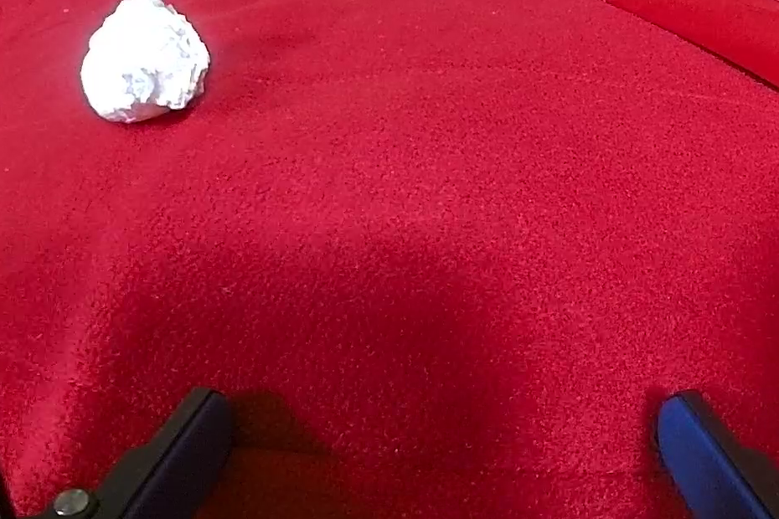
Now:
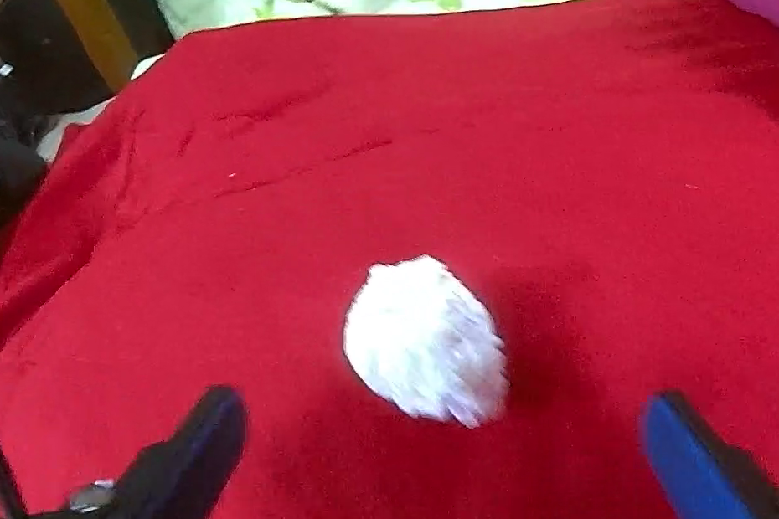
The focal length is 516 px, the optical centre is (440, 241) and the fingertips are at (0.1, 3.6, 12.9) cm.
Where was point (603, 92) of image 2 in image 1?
out of view
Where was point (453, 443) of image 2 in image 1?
[134, 133]
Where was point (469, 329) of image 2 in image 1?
[179, 48]
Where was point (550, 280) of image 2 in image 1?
[277, 42]
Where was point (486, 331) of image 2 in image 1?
[194, 54]
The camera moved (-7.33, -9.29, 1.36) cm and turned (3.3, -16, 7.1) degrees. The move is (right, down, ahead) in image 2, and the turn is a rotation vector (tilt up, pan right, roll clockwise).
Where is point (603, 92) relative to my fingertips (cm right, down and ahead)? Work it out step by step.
Same point in image 1: out of view, so can't triangulate
Depth: about 32.9 cm
Right of the camera: about 11.1 cm
Down from the camera: about -10.2 cm
From the fingertips = (right, down, depth) - fingertips = (11.1, -10.2, 32.9) - (0.1, 3.6, 12.9) = (11.0, -13.8, 20.0) cm
Between the fingers? no
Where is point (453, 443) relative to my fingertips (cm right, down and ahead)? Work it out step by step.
Same point in image 1: (134, 133)
Lens distortion: significant, but it mostly cancels in the depth
Without the rotation = (134, 133) rotated by (-3.3, 16, -7.1) degrees = (299, 200)
Disparity in y = 200 - 443 = -243 px
Pixels from centre = 200 - 241 = -41 px
Depth = (focal length * move down - pixels from centre * move ahead) / disparity = (516 * (-9.29) - (-41) * 1.36) / (-243) = (-4793.64 - (-55.76)) / (-243) = -4737.88 / (-243) = 19.5 cm
Right of the camera: about 0.5 cm
Down from the camera: about 8.1 cm
From the fingertips = (right, down, depth) - fingertips = (0.5, 8.1, 19.5) - (0.1, 3.6, 12.9) = (0.4, 4.5, 6.6) cm
Between the fingers? no
